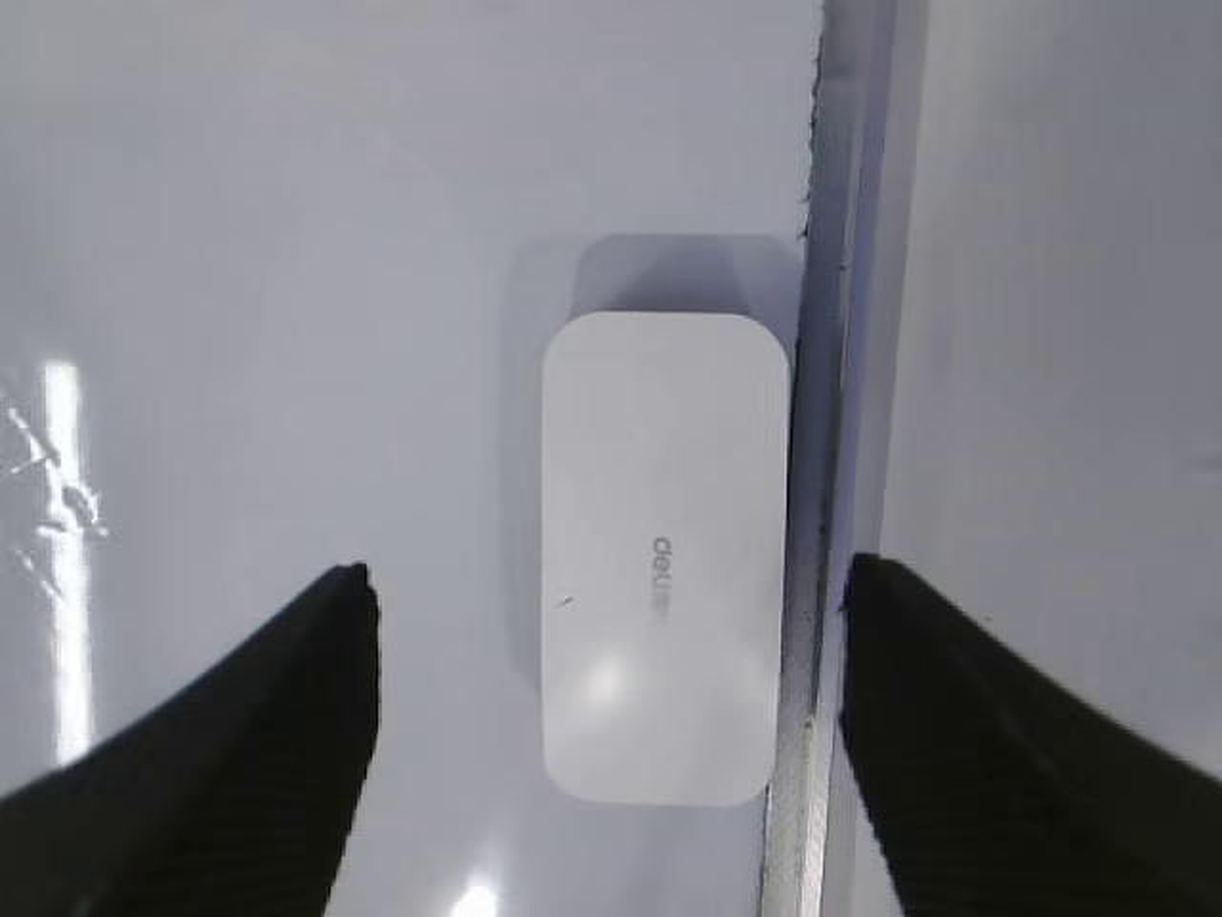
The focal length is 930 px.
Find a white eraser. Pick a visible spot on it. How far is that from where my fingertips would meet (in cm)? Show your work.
Where the fingertips would meet: at (606, 620), depth: about 12.1 cm
White eraser: at (663, 402), depth: about 23.9 cm
Ahead = object depth - fingertip depth = 23.9 - 12.1 = 11.8 cm
Right of the fingertips: about 1.3 cm
Down from the fingertips: about -3.1 cm
Total distance = sqrt(ahead^2 + right^2 + down^2) = sqrt(11.8^2 + 1.3^2 + (-3.1)^2) = 12.3 cm
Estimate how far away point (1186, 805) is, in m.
0.069
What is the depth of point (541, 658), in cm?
27.6
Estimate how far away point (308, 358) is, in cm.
26.6
